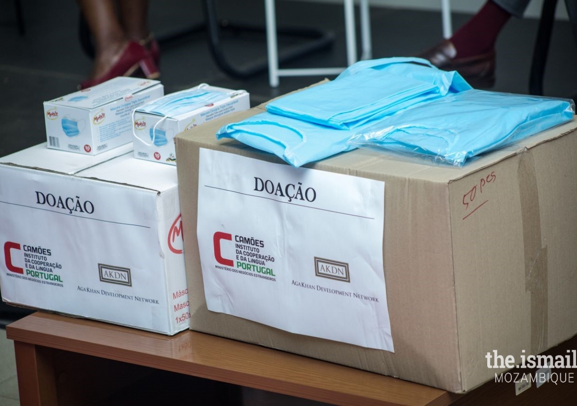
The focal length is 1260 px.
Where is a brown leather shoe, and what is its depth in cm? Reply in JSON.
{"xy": [463, 65], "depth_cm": 292.1}
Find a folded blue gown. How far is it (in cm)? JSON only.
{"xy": [341, 108], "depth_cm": 168.0}
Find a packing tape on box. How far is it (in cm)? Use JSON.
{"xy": [533, 251], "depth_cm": 161.6}
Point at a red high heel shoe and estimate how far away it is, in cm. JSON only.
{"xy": [128, 66], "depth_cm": 319.2}
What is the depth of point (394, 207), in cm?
154.3
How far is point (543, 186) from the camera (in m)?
1.617
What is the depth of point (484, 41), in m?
2.925
